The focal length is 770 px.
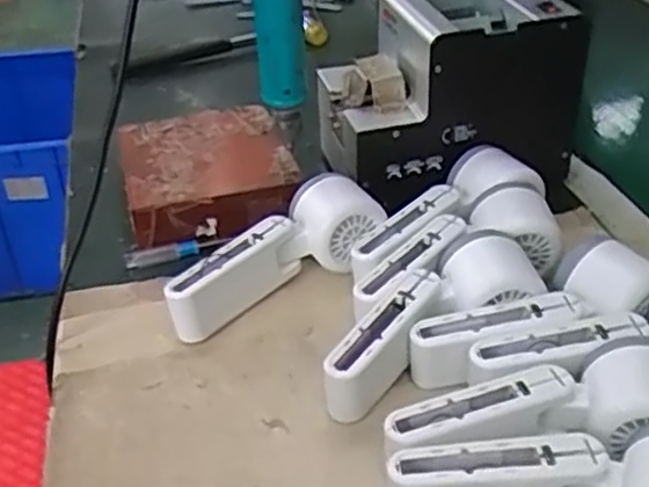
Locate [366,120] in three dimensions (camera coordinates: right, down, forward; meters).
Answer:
(0.032, -0.094, 0.587)

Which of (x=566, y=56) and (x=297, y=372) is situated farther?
(x=566, y=56)

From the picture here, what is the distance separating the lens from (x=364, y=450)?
423mm

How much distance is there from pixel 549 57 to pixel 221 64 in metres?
0.456

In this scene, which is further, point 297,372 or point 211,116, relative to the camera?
point 211,116

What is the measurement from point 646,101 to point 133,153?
50.35 inches

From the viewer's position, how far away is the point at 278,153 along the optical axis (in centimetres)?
61.8

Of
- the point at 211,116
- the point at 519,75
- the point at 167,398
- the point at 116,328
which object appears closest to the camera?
the point at 167,398

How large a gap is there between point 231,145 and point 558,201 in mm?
274

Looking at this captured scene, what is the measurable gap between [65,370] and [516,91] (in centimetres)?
37.3

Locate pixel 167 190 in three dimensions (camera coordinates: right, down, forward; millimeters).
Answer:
(-118, -40, 583)

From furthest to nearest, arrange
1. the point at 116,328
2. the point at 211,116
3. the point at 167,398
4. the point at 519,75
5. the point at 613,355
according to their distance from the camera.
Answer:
the point at 211,116
the point at 519,75
the point at 116,328
the point at 167,398
the point at 613,355

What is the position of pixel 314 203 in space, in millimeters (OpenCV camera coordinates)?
(-7, -28, 548)

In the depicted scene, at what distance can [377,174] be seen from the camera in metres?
0.587

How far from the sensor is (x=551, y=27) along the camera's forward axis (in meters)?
0.551

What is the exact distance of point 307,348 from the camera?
49.1cm

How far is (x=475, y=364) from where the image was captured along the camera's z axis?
0.431m

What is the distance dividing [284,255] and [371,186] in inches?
4.02

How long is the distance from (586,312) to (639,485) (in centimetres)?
12.4

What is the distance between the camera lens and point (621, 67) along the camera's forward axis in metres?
1.414

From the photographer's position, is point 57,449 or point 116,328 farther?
point 116,328

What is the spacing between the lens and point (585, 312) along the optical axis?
450 mm

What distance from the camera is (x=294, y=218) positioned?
0.545 metres
